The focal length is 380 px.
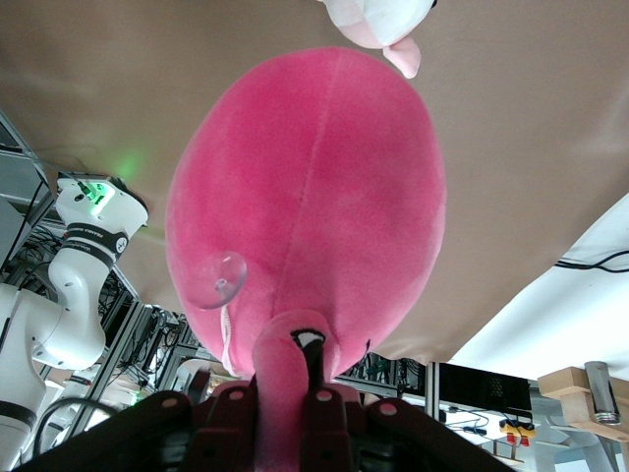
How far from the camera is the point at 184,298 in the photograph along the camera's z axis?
0.166 m

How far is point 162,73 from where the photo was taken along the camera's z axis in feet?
2.027

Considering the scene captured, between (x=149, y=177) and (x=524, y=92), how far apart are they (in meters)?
0.741

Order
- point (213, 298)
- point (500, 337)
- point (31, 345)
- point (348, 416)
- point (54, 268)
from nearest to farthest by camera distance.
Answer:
point (348, 416), point (213, 298), point (31, 345), point (54, 268), point (500, 337)

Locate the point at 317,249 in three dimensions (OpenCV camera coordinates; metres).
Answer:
(0.000, 0.004, 0.157)

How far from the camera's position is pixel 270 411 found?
0.370ft

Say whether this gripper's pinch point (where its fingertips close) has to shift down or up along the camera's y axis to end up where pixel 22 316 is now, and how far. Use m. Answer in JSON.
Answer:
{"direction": "down", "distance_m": 0.076}

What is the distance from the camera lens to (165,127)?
716 mm

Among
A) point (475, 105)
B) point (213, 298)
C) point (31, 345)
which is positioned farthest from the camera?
point (31, 345)

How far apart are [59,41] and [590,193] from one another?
923 millimetres

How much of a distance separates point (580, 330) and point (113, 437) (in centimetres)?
130.2

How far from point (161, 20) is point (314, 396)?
0.604m

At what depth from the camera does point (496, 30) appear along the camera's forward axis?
0.477 metres

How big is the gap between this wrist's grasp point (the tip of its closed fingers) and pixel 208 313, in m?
0.048

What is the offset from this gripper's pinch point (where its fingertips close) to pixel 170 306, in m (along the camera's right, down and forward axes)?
(-0.568, 0.198, 1.330)

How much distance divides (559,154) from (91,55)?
0.775 metres

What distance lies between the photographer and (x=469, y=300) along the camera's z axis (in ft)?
3.449

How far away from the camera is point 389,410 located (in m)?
0.110

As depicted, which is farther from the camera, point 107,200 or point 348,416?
point 107,200

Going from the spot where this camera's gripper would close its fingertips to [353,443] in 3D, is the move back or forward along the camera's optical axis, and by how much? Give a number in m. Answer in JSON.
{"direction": "back", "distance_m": 0.057}

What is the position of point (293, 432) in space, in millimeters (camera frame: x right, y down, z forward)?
(-7, 55, 108)

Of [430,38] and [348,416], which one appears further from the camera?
[430,38]

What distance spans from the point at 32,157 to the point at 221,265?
965 millimetres

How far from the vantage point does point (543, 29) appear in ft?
1.525

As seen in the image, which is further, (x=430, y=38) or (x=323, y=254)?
(x=430, y=38)

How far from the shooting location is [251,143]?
0.549 ft

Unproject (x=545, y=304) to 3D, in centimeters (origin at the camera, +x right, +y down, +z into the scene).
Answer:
(60.7, 17.0, 100.4)
